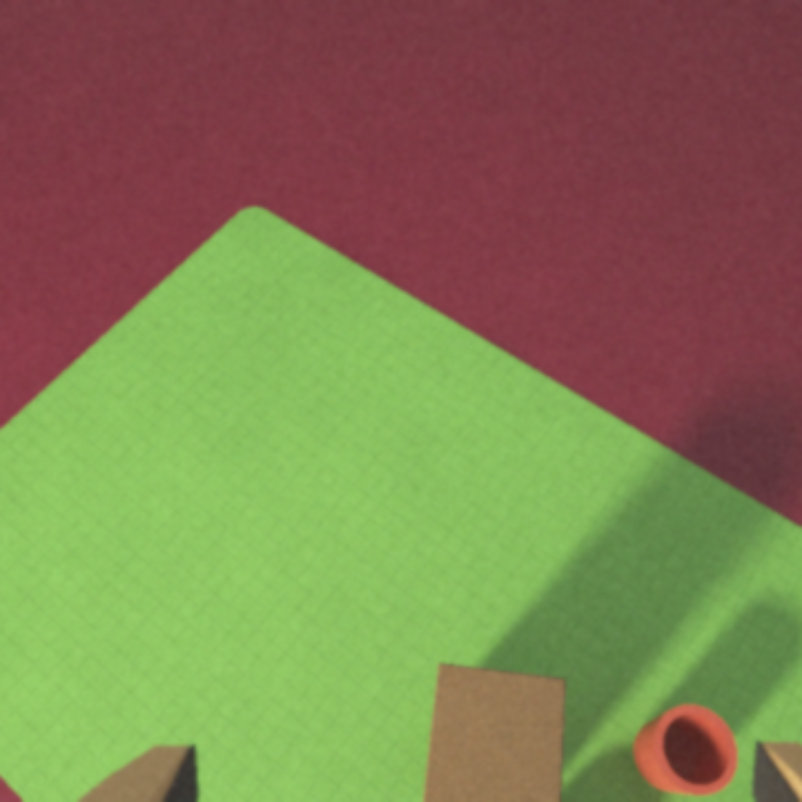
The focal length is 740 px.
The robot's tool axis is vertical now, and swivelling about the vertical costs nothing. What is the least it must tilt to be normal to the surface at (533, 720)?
0°
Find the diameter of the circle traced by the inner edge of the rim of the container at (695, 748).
3.0 cm
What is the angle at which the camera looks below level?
62°
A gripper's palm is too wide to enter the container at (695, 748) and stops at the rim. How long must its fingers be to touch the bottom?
4.6 cm
